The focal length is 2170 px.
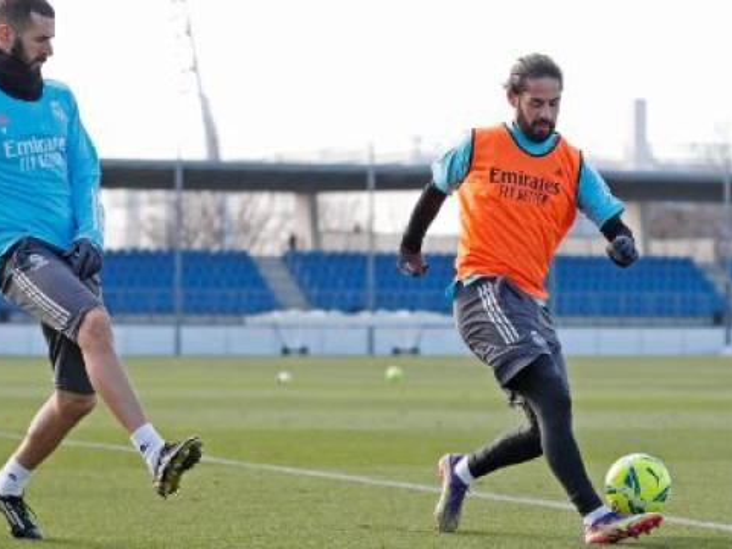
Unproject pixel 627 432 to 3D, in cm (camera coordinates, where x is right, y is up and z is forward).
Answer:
(220, -133, 1824)

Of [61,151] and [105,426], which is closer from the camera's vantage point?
[61,151]

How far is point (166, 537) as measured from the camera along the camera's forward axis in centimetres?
899

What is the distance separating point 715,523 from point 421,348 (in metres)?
49.8

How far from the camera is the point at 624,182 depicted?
62.1 meters

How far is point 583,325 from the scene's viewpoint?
2501 inches

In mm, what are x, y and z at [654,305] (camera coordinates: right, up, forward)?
(8683, -939, 65263)

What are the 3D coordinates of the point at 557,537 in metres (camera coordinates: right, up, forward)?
(0.79, -1.09, 8.96)

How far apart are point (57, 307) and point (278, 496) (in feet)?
10.5

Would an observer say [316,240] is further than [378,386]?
Yes

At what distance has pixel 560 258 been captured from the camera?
6830 centimetres

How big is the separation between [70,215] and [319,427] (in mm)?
10609

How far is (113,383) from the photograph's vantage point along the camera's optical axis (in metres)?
8.32

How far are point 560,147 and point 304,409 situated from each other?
1413 centimetres

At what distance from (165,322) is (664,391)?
34.0m

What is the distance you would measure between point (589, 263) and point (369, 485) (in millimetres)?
56352

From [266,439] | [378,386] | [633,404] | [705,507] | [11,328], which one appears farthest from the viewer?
[11,328]

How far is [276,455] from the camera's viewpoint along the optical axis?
15.2 metres

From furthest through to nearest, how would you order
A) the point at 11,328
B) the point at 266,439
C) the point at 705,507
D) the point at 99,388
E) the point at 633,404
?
the point at 11,328 > the point at 633,404 > the point at 266,439 > the point at 705,507 > the point at 99,388

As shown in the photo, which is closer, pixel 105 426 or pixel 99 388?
pixel 99 388

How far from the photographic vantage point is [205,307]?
6287 centimetres

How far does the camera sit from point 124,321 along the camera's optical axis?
6082 cm

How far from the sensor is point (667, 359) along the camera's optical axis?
50592 mm
